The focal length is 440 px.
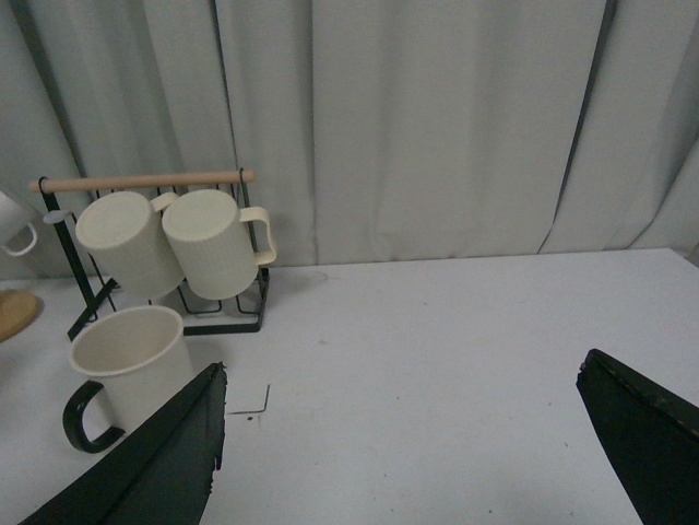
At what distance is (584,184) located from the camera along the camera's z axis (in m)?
0.584

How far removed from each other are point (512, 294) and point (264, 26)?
440 millimetres

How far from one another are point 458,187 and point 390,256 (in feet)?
0.463

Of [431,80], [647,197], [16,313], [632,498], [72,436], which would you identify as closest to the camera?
[632,498]

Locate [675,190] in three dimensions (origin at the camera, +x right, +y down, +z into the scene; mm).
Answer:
(454, -107, 601)

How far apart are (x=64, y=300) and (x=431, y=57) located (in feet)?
1.870

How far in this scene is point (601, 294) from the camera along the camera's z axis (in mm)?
576

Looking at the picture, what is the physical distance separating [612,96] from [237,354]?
1.748 feet

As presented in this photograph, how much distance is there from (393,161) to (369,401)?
0.978 feet

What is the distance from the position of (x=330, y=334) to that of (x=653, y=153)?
19.05 inches

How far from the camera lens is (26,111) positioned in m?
0.489

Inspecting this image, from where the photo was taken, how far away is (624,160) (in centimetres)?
56.3

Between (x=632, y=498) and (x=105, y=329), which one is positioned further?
(x=105, y=329)

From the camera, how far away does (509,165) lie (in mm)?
564

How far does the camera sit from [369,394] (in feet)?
1.431

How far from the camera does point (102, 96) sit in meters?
0.483

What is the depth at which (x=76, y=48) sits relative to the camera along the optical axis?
1.539 feet

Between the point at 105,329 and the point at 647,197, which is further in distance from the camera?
the point at 647,197

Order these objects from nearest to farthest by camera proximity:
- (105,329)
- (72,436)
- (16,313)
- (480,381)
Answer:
(72,436), (105,329), (480,381), (16,313)

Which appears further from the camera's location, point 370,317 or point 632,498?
point 370,317

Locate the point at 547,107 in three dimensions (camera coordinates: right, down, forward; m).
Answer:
(0.238, -0.192, 0.519)

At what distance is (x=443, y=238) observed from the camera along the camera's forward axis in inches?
24.96

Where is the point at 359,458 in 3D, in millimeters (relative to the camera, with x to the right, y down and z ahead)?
(9, 165, 374)
